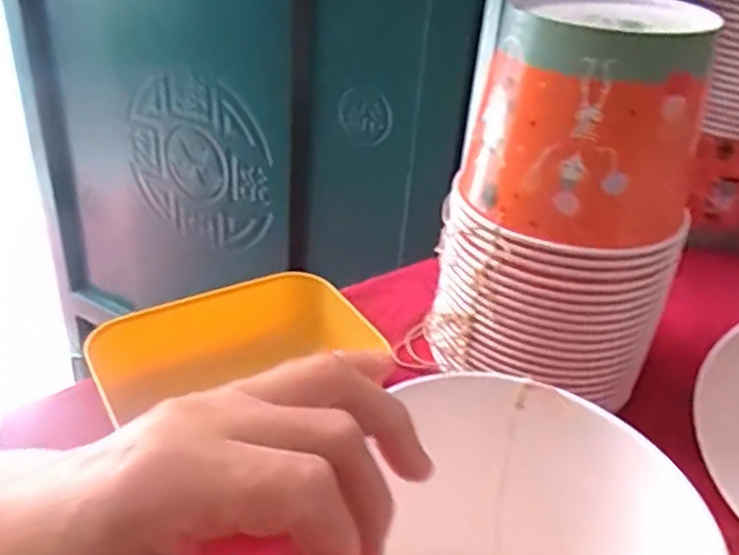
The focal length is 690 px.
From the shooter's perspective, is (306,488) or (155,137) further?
(155,137)

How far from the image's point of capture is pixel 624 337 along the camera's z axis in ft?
1.725

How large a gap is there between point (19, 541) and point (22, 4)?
1.127 metres

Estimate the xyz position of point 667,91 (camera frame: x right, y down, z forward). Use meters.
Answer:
(0.172, -0.107, 0.402)

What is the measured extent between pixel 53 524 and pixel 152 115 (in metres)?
0.874

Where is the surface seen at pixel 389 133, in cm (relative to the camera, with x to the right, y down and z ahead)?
(2.2, -16.0, 76.7)

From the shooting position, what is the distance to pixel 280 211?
909 mm

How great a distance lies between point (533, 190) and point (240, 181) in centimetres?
54.5

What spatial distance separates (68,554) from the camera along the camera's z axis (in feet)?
0.623

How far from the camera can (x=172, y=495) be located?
0.184 metres

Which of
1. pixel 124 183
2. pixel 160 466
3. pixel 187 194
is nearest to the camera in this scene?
pixel 160 466

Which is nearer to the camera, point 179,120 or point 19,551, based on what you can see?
point 19,551

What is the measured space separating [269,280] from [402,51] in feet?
0.985

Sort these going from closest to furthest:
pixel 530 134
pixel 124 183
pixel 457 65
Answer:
pixel 530 134 < pixel 457 65 < pixel 124 183

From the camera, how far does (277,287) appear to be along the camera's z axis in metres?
0.558

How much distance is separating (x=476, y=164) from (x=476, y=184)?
14 millimetres

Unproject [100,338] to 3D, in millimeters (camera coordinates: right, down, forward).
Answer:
(-194, 44, 493)

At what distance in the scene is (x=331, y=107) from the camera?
2.652 feet

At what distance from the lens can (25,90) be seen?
1.349 meters

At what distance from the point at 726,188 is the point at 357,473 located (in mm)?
657

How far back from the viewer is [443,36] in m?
0.662

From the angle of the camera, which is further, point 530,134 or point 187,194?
point 187,194

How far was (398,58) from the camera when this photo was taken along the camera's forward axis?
709 millimetres
